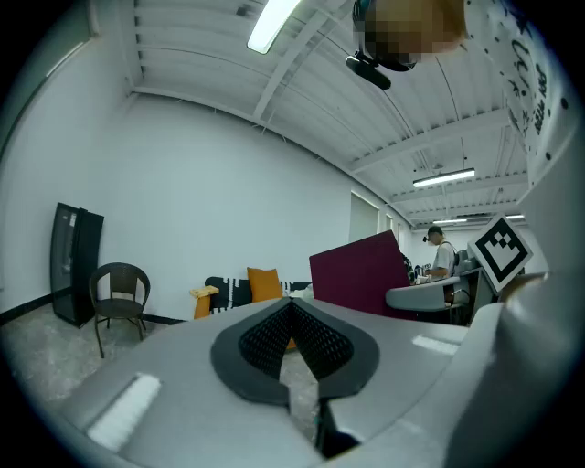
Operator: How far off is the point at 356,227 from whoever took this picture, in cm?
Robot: 282.9 cm
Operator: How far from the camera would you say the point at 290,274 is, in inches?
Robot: 70.0 in
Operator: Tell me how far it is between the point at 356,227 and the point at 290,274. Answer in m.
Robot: 1.887 m
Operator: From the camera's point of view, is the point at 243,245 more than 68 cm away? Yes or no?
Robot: yes
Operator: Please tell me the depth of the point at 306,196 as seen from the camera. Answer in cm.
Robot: 198.9 cm
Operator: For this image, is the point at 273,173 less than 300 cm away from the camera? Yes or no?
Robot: yes
